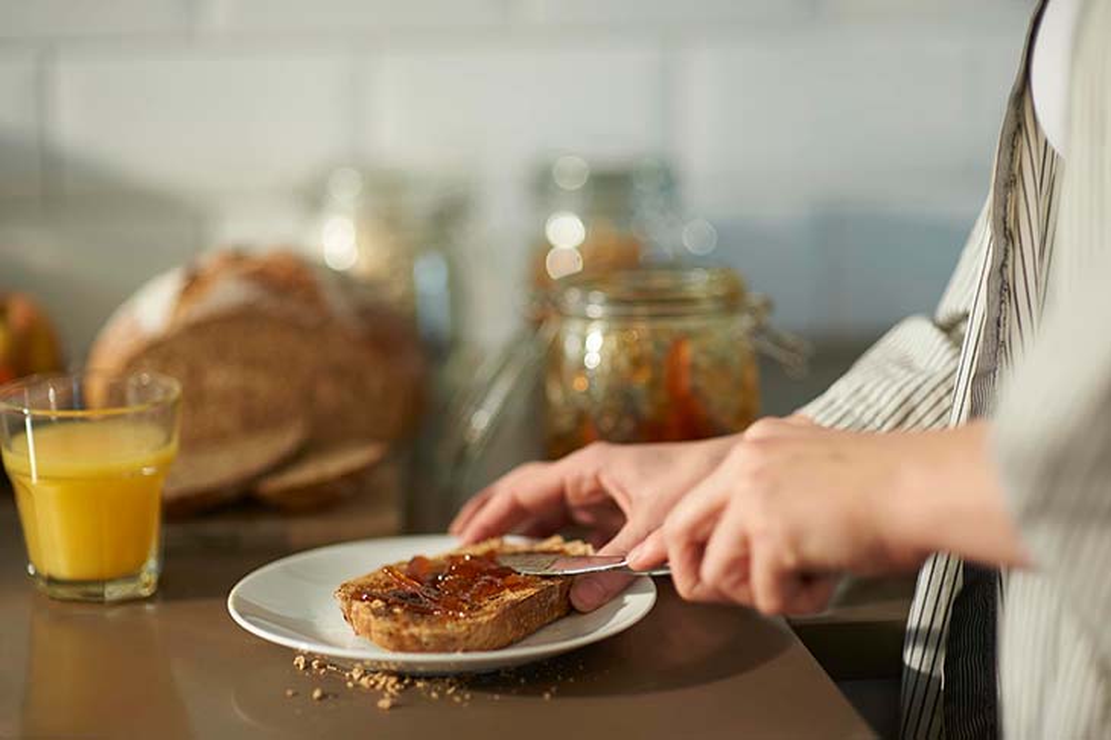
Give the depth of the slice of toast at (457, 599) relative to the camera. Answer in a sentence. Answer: The distance from the camera to the slice of toast at (457, 599) is 1.108 metres.
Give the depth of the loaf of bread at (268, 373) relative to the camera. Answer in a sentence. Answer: The distance from the camera to the loaf of bread at (268, 373) is 1.514 metres.
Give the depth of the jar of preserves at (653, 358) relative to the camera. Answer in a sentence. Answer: The distance from the camera to the jar of preserves at (653, 358) is 1.334 metres.
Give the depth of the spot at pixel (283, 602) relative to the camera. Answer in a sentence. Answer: The distance from the camera to the spot at pixel (283, 602) is 1.145 metres.
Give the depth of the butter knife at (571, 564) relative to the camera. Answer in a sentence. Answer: The distance from the camera to the butter knife at (571, 564) is 1.134 metres.
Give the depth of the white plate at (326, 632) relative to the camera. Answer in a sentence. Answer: The distance from the camera to the white plate at (326, 632) is 1.112 metres.
